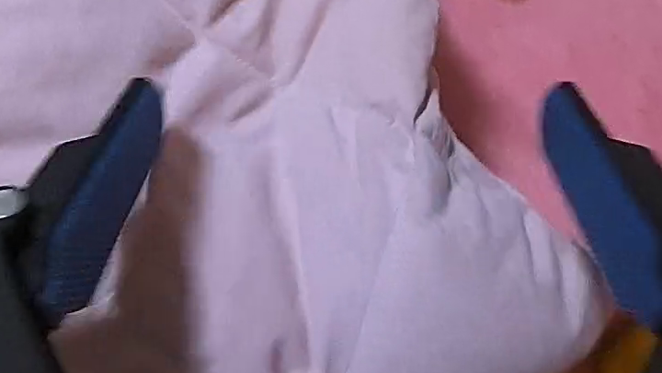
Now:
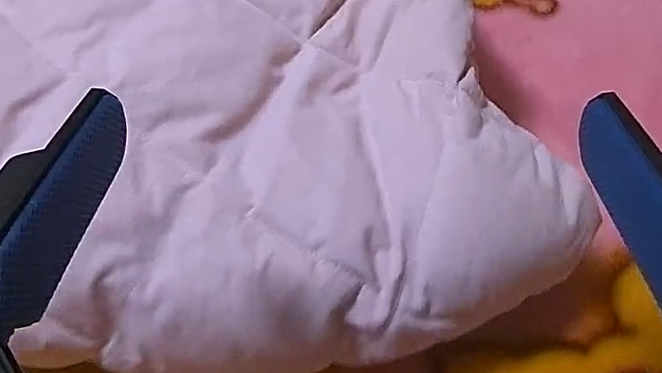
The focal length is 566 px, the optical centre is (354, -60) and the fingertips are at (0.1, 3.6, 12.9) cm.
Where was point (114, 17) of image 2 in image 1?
out of view
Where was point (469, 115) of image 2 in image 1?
[432, 175]
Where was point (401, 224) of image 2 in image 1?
[326, 339]
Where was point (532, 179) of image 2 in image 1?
[525, 271]
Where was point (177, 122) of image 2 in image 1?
[12, 151]
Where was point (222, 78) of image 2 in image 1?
[76, 87]
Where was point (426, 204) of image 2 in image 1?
[365, 314]
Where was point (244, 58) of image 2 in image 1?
[110, 57]
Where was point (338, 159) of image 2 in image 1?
[236, 227]
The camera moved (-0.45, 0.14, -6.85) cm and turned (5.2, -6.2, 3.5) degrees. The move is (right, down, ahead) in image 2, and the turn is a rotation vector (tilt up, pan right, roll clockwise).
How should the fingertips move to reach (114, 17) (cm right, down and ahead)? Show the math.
In image 1: out of view, so can't triangulate
Depth ≈ 21.8 cm
Right of the camera ≈ -10.0 cm
Down from the camera ≈ 3.2 cm
Offset = (right, down, depth) - fingertips = (-10.0, 3.2, 21.8) - (0.1, 3.6, 12.9) = (-10.1, -0.4, 8.9) cm
Is that point where the fingertips would close? no
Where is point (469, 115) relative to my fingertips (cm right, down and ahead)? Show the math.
In image 1: (432, 175)
Lens distortion: significant, but it mostly cancels in the depth
With the camera's turn undone = (432, 175) rotated by (-5.2, 6.2, -3.5) degrees = (517, 237)
Shift in y = 237 - 115 = 122 px
Pixels from centre = 237 - (-60) = 297 px
Depth = (focal length × move down - pixels from centre × move ahead) / shift = (566 × 0.14 - 297 × (-6.85)) / 122 = (79.24 - (-2034.45)) / 122 = 2113.69 / 122 = 17.3 cm
Right of the camera ≈ 3.7 cm
Down from the camera ≈ 5.6 cm
Offset = (right, down, depth) - fingertips = (3.7, 5.6, 17.3) - (0.1, 3.6, 12.9) = (3.6, 2.0, 4.4) cm
Is that point where the fingertips would close? no
